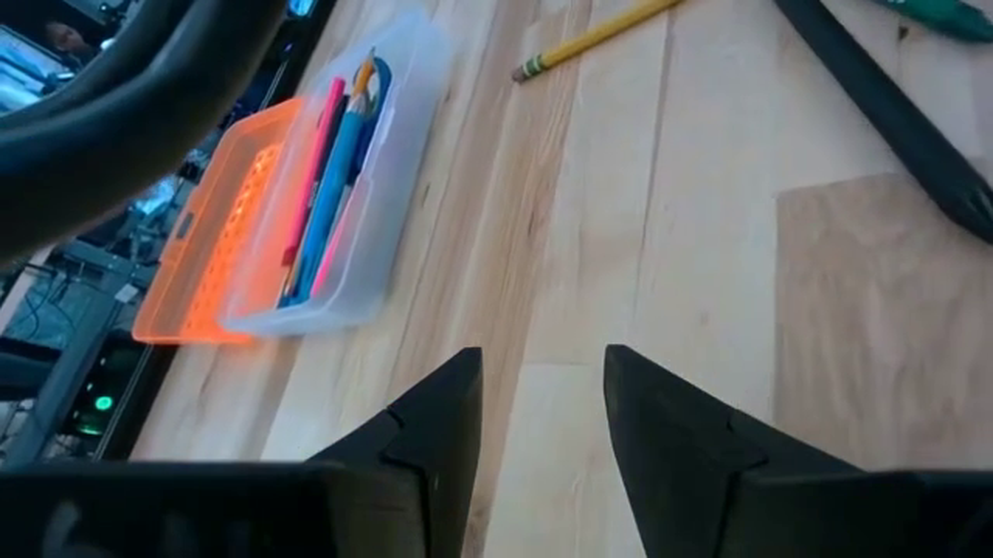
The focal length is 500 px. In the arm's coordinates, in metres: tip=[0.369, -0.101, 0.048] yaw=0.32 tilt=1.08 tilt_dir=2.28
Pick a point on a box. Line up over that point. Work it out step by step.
Box: at (334, 185)
Going straight down, the gripper lands at: (655, 441)
Gap right in the picture: about -0.164 m
Gap up in the picture: about 0.184 m
Picture right, in the arm's axes = (cos(yaw), sin(yaw)) = (cos(0.32), sin(0.32)) = (0.949, 0.315)
Picture up, in the arm's axes = (-sin(yaw), cos(yaw)) = (-0.315, 0.949)
Move = gap right * picture right + gap up * picture up = -0.164 * (0.949, 0.315) + 0.184 * (-0.315, 0.949) = (-0.214, 0.123) m
New position = tip + move = (0.369, -0.101) + (-0.214, 0.123) = (0.155, 0.022) m
Distance to move = sqrt((-0.214)^2 + 0.123^2) = 0.247 m
Lined up before the move (within 0.02 m)? 0.247 >= 0.02, so no
